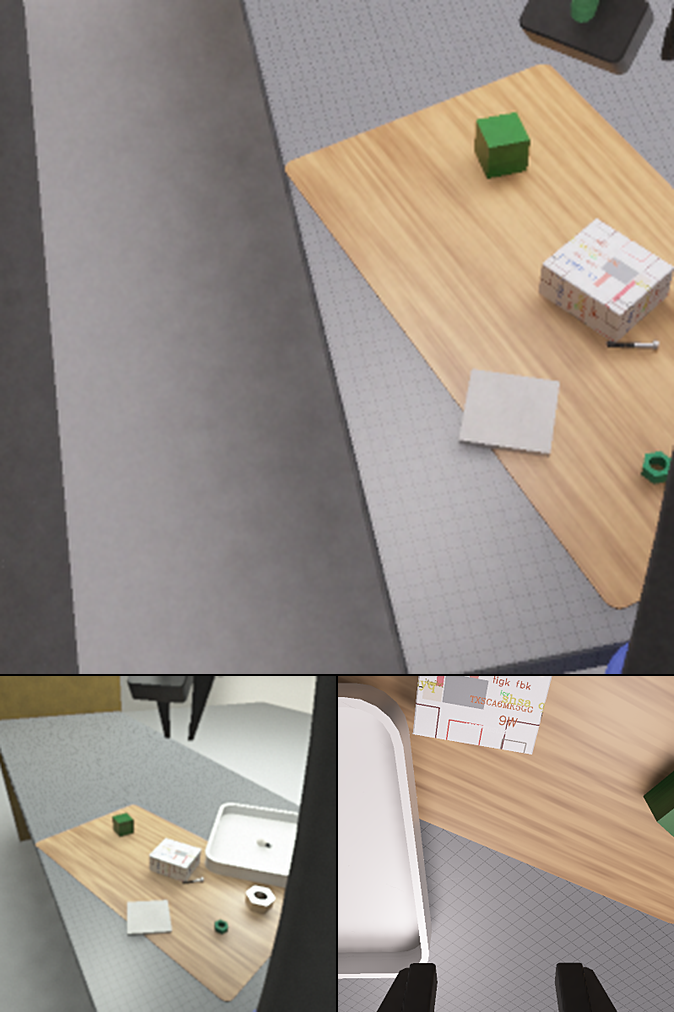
Distance of the box at column 483, row 695 from the lens? -> It's about 279 mm away.
what is distance of the spot at pixel column 421, row 720 to the camera -> Its depth is about 286 mm.
Is the spot at pixel column 593, row 784 less than 500 mm away from where the picture was taken? (Y/N) -> Y
